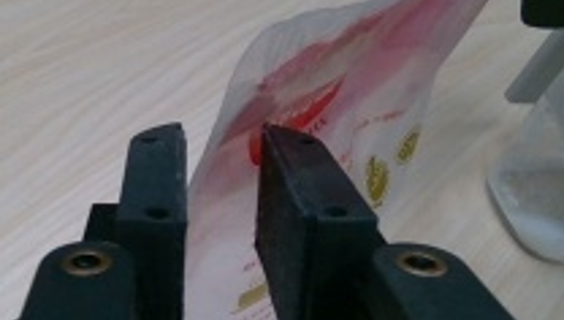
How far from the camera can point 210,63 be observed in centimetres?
39.1

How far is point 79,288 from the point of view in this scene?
66mm

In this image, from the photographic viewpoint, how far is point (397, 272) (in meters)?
0.07

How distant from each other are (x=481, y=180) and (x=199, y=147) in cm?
16.8

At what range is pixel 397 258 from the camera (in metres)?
0.08

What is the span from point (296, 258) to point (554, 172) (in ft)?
0.89

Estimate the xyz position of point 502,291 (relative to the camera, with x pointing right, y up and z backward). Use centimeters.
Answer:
(10.9, -6.7, -31.7)

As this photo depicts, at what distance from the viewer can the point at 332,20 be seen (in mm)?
105

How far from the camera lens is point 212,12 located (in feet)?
1.42

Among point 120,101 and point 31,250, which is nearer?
point 31,250

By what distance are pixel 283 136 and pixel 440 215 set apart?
25.6 cm

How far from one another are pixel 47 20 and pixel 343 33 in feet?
1.10

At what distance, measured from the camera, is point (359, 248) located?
0.270 feet

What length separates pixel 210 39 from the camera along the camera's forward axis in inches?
16.12

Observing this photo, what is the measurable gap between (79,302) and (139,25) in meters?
0.37

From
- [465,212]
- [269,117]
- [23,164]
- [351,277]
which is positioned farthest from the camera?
[465,212]

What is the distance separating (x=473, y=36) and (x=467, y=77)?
0.05m

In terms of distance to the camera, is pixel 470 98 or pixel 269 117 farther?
pixel 470 98

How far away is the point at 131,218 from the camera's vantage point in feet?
0.25

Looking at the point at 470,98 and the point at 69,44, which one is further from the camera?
the point at 470,98

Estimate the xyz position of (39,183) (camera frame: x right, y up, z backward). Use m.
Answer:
(-0.129, -0.012, -0.296)

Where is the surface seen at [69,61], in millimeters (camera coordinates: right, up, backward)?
(-138, 64, -365)

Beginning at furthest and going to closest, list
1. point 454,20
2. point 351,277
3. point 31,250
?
point 31,250 → point 454,20 → point 351,277
